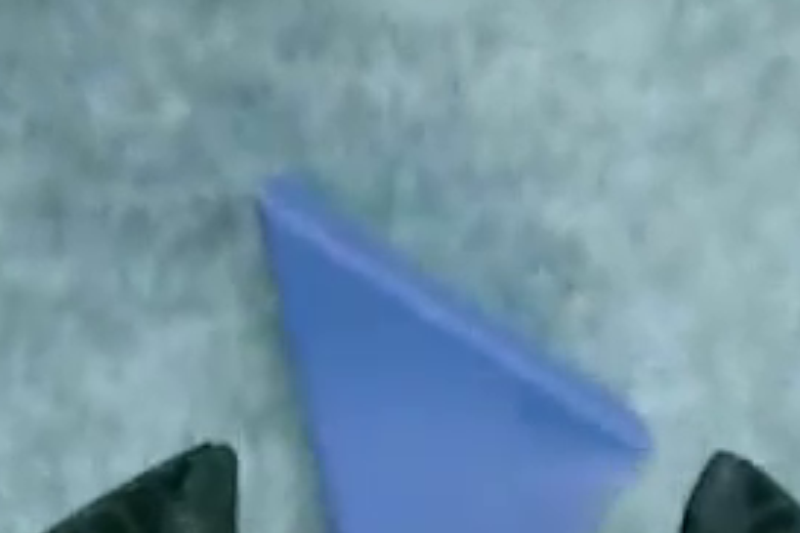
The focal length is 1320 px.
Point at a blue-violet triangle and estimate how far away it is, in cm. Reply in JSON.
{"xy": [446, 446], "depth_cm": 13.1}
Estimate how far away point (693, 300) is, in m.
0.136
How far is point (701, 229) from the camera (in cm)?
13.4
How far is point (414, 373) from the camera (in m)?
0.129
